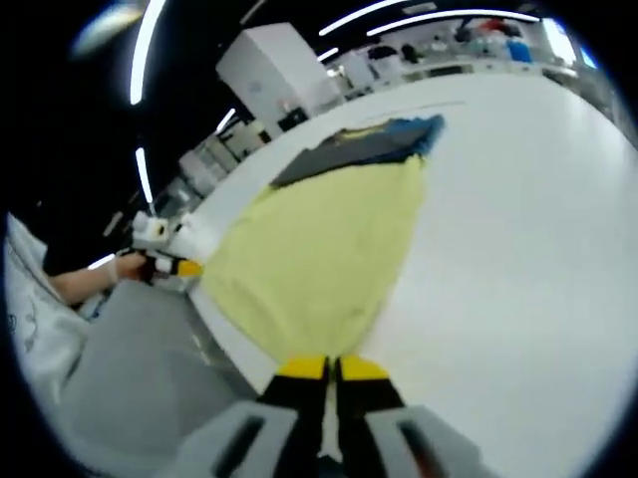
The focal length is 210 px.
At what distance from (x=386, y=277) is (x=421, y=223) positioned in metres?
0.055

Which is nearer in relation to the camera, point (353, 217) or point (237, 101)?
point (353, 217)

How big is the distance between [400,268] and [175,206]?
20.153 feet

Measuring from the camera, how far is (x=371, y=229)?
18.1 cm

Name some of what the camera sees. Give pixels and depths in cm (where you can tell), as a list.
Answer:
- garment (310, 253): 20.6 cm
- template (364, 144): 31.5 cm
- table (518, 230)

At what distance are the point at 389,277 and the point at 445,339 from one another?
5.9 centimetres

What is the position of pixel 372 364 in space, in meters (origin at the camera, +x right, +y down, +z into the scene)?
(0.023, 0.056, 0.097)

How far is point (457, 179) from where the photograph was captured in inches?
6.40

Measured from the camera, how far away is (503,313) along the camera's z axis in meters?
0.082

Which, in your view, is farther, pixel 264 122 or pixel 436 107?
pixel 264 122

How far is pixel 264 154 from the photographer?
1.046m

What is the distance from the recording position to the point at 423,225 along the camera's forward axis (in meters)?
0.153

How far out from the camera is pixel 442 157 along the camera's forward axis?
196mm

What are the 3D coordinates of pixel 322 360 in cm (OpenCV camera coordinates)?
(-0.3, 5.4, 10.1)

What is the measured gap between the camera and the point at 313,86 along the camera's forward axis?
7.431ft

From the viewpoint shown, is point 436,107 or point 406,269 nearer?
point 406,269

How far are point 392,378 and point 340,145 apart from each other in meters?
0.410

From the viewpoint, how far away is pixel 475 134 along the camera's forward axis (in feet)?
0.628
